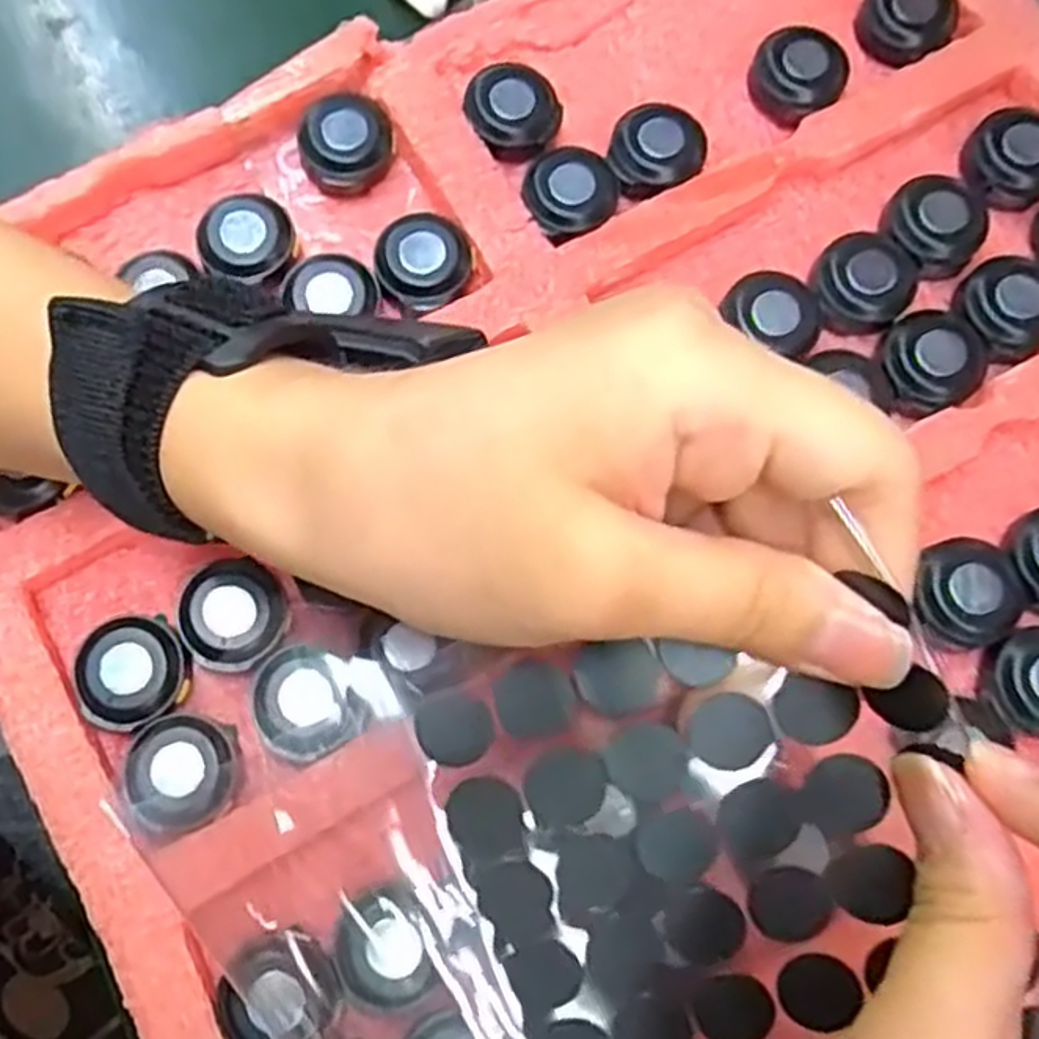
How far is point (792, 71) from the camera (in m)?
0.308
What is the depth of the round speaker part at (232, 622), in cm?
26.6
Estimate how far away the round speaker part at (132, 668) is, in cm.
26.5
